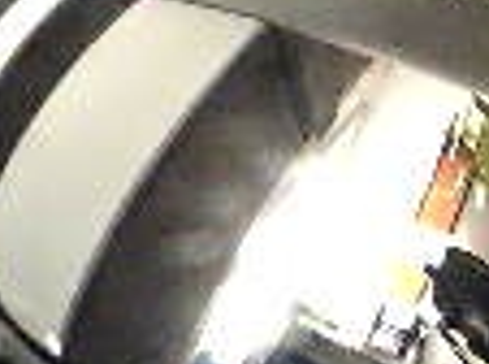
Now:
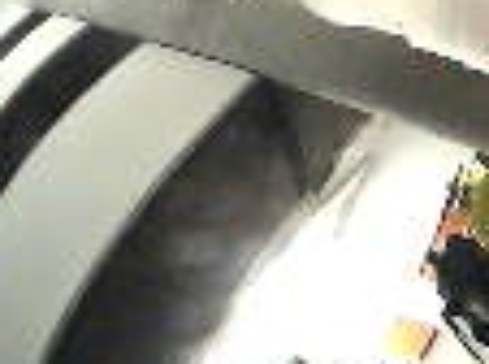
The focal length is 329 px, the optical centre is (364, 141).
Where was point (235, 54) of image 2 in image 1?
[242, 2]
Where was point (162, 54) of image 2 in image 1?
[164, 6]
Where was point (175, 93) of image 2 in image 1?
[179, 45]
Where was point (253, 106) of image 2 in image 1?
[259, 55]
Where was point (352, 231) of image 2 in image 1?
[352, 174]
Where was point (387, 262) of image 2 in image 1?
[387, 202]
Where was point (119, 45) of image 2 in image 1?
[118, 0]
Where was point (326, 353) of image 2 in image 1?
[329, 294]
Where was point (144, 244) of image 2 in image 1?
[154, 203]
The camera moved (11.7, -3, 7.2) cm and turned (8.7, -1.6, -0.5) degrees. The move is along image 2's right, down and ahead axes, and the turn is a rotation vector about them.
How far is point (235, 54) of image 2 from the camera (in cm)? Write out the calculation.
In image 1: (242, 2)
Lens distortion: too large to triangulate
Depth by eye: about 214.7 cm
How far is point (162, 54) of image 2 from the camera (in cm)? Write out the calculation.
In image 1: (164, 6)
Lens distortion: too large to triangulate
Depth by eye: about 241.7 cm
